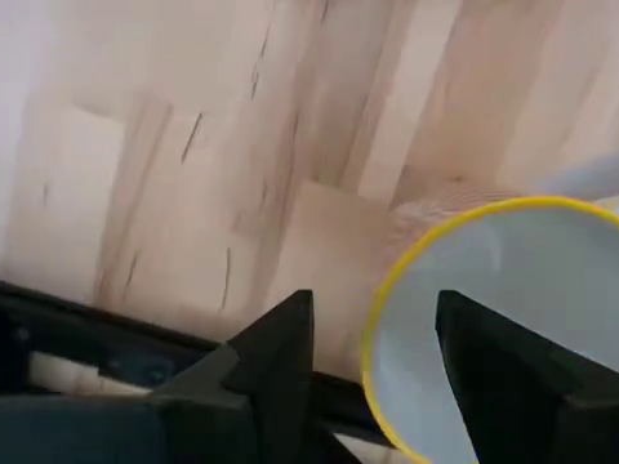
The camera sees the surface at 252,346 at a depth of 7.2 cm.
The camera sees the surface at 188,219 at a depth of 19.8 cm.
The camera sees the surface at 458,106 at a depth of 18.1 cm.
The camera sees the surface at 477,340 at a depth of 7.9 cm.
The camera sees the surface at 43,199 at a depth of 20.0 cm.
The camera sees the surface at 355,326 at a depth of 20.8 cm.
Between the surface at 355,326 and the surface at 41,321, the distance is 14.3 cm.
